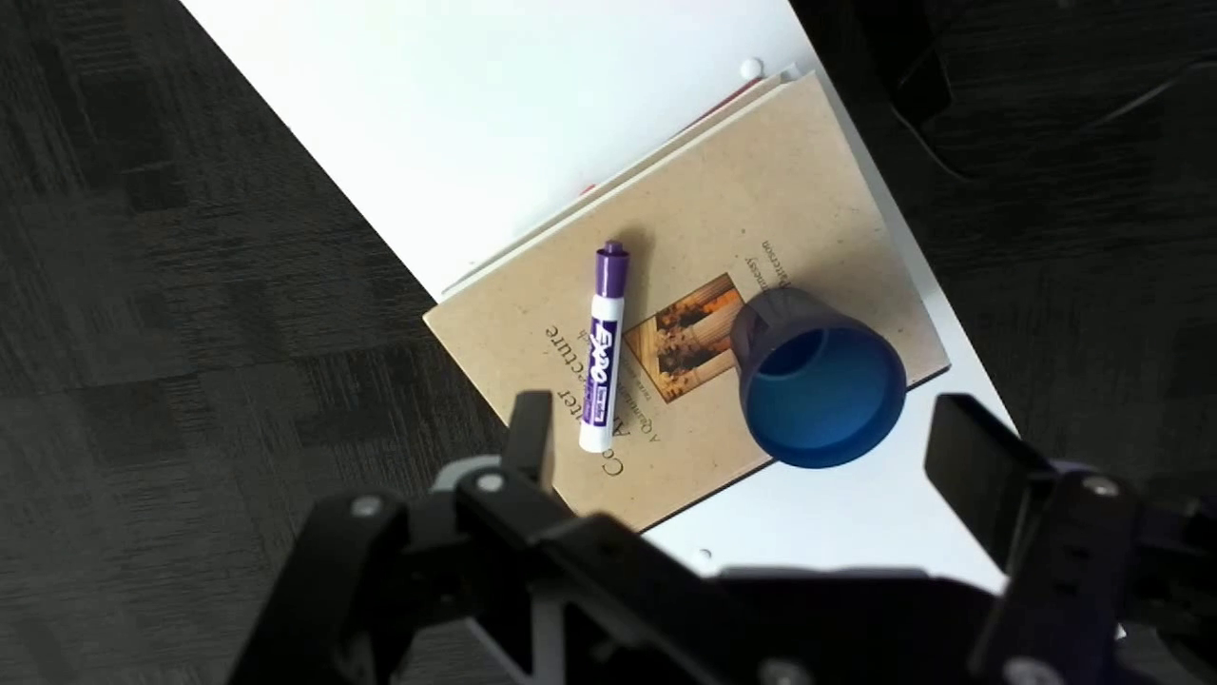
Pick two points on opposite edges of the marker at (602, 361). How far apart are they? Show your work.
Actual size ~ 12.1 cm
Endpoints: (595, 452), (613, 241)
Size in the image = sqrt((613 - 595)**2 + (452 - 241)**2) = 212 px
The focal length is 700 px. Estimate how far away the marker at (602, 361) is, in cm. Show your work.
Depth = focal length * actual size / size in the image = 700 * 12.1 / 212 = 40.0 cm
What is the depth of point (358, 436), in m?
1.219
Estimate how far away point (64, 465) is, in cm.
122.6
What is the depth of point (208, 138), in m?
1.025
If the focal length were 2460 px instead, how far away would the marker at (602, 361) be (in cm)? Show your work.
Depth = focal length * actual size / size in the image = 2460 * 12.1 / 212 = 140.4 cm
